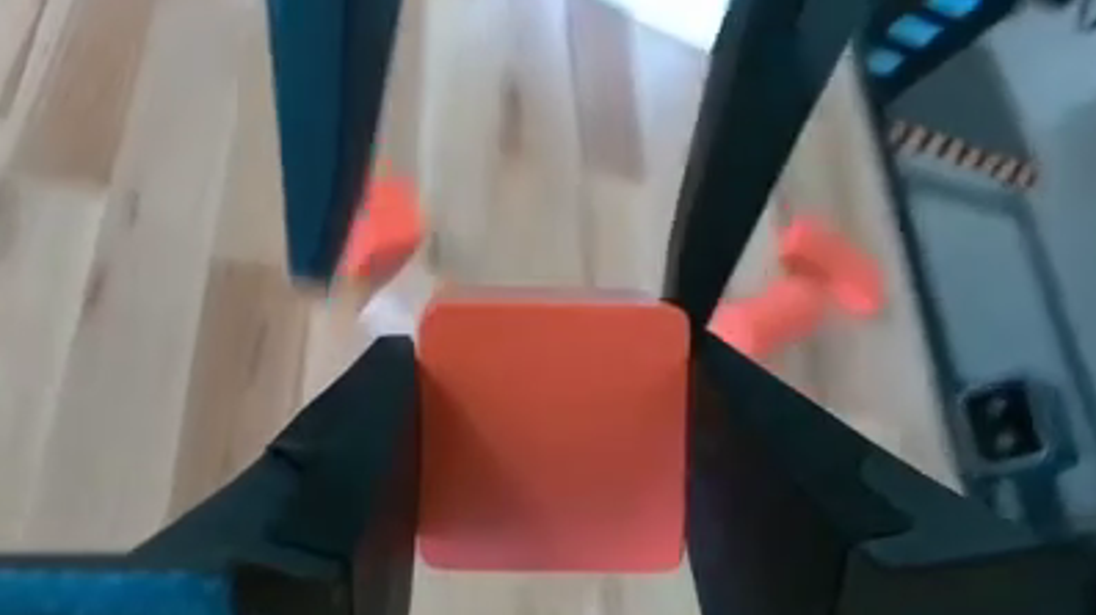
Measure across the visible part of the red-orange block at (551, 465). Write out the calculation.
Real size ≈ 3.1 cm
Opposite edges: (550, 568), (554, 297)
Size in the image = √((554 − 550)² + (568 − 297)²) = 271 px
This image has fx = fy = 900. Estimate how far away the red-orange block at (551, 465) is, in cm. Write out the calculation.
Depth = focal length × real size ÷ size in the image = 900 × 3.1 ÷ 271 = 10.3 cm
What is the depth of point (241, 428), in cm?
34.3
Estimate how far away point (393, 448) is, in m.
0.079
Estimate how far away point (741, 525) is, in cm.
7.9
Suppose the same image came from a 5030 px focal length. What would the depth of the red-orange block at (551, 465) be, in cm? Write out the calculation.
Depth = focal length × real size ÷ size in the image = 5030 × 3.1 ÷ 271 = 57.5 cm
